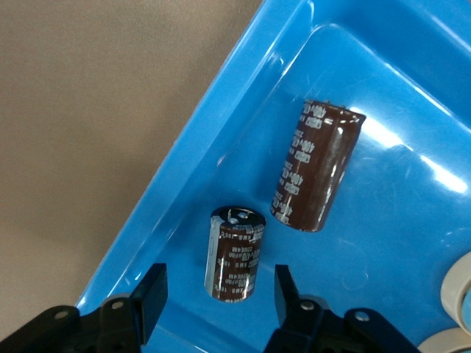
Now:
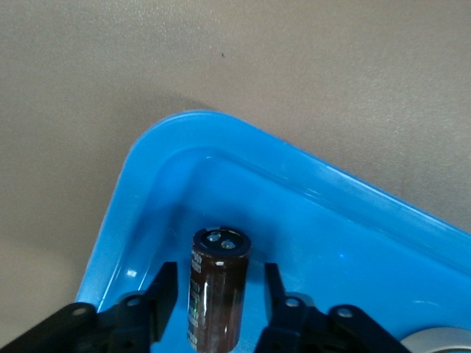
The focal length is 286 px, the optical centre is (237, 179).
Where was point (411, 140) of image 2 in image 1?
out of view
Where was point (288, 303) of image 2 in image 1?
on the gripper
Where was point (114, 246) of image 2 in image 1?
[238, 82]
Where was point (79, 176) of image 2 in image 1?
[182, 28]
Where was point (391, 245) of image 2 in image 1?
out of view
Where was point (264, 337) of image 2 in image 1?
on the gripper
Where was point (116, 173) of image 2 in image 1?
[224, 30]
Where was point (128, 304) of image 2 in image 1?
on the gripper
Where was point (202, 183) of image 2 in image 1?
[316, 52]
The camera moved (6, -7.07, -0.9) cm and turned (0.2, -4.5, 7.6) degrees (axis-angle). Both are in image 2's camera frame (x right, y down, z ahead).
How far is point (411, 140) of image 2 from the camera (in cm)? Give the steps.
Same point in image 1: out of view, so can't triangulate
Depth ≈ 13.7 cm
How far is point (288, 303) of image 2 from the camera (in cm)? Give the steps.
Same point in image 1: it moves with the camera, so can't triangulate
Depth ≈ 11.5 cm
